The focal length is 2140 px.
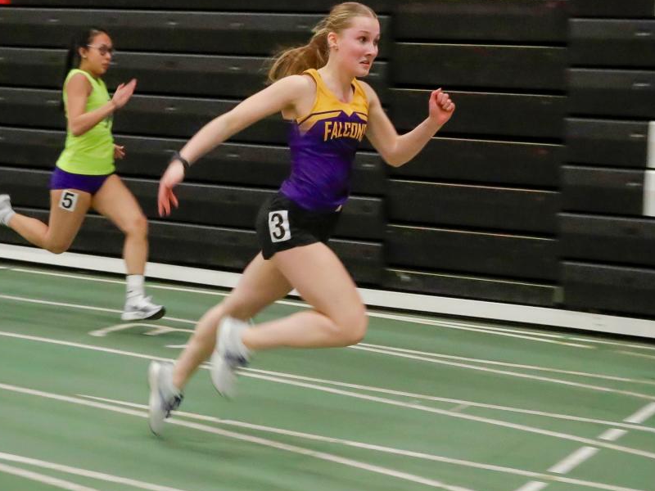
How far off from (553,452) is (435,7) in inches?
229

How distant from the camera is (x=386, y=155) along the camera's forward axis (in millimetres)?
9504

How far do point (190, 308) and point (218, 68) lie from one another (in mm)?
2138

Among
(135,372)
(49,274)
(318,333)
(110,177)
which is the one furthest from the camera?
(49,274)

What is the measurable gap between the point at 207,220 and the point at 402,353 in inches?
157

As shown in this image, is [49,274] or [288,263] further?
[49,274]

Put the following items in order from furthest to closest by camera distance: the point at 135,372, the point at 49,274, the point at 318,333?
1. the point at 49,274
2. the point at 135,372
3. the point at 318,333

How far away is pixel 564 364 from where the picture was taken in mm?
12273

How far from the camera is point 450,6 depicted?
1433cm

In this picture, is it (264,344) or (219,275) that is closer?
(264,344)

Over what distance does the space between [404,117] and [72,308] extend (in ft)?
8.62

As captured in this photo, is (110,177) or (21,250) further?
(21,250)

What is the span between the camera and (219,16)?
15.8 meters

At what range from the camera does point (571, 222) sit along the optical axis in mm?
13817

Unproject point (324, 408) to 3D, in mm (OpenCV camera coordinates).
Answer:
(-14, 786, 10313)

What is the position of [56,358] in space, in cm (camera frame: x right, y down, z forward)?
(-151, 63, 1195)

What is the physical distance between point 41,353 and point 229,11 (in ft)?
14.5

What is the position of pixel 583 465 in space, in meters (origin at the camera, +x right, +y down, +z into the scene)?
(1.06, 0.91, 8.88)

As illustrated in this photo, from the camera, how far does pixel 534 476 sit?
8557 mm

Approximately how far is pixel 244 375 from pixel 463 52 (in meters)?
3.74

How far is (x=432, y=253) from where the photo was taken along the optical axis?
14.7m

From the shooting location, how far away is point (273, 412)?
33.3 feet

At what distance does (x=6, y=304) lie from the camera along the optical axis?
574 inches
